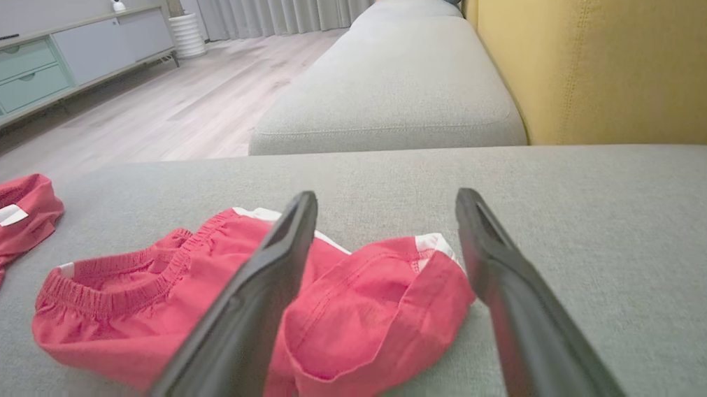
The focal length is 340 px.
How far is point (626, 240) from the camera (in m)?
0.29
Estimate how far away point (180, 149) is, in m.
1.50
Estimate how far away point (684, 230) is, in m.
0.29
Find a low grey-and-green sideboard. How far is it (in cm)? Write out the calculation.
Pixel: (9, 77)
Opposite edges: (25, 35), (55, 103)
Apparent size = √((55 - 25)² + (103 - 35)²) = 74 px
Physical size ≈ 38.8 cm
Distance = focal length · physical size / apparent size = 340 · 38.8 / 74 = 178.3 cm
